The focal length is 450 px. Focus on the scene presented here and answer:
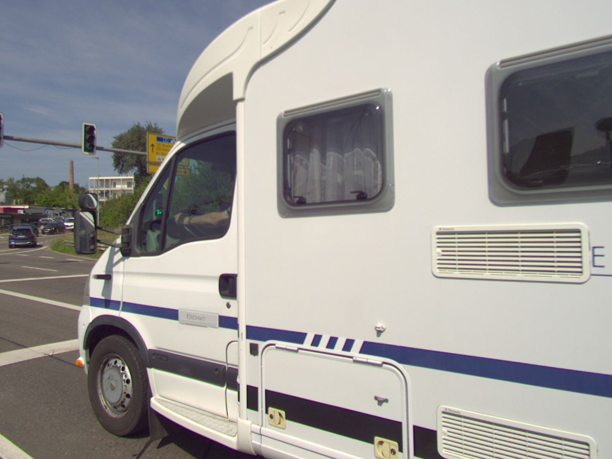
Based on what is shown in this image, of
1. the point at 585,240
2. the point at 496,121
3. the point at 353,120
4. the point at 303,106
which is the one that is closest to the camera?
the point at 585,240

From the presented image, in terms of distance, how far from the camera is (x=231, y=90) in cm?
213

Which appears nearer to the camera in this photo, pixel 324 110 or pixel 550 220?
pixel 550 220

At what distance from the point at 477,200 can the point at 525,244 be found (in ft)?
0.67

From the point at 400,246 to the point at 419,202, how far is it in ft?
0.60

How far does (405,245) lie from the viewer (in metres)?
1.84

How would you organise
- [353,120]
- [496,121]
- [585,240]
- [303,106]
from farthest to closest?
[353,120], [303,106], [496,121], [585,240]

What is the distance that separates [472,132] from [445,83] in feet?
0.70

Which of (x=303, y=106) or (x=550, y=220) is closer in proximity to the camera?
(x=550, y=220)

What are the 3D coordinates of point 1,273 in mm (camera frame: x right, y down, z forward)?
(-10637, 1513, 14736)

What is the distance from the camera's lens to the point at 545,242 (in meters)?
1.61

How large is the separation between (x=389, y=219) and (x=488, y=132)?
453 mm

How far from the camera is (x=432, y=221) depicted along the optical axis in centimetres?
179

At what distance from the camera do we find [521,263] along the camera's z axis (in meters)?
1.63

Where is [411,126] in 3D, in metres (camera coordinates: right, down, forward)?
(0.40, -0.39, 1.79)

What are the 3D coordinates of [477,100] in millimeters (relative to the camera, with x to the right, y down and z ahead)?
(609, -453, 1704)

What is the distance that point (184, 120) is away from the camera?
2.80 m

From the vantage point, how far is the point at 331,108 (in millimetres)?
2010

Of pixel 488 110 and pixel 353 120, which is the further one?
pixel 353 120

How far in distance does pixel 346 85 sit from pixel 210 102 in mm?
1033

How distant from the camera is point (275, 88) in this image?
6.71 feet

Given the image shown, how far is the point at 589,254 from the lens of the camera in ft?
5.07

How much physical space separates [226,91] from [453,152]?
1.07m
